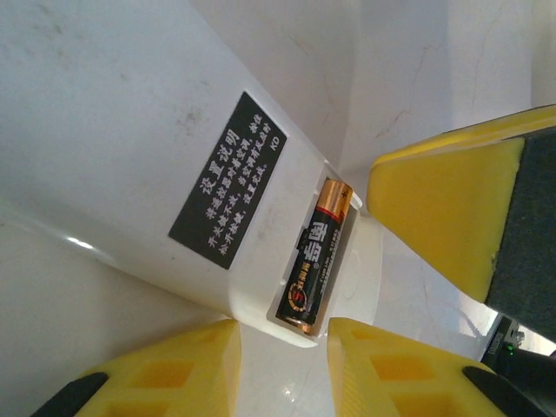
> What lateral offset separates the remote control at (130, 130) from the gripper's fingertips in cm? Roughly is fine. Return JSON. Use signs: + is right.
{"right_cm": -3}
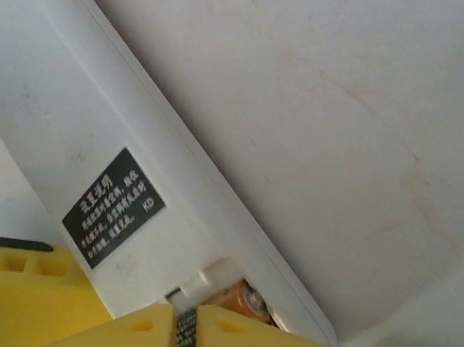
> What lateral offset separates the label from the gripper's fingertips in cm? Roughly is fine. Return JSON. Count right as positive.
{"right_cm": -2}
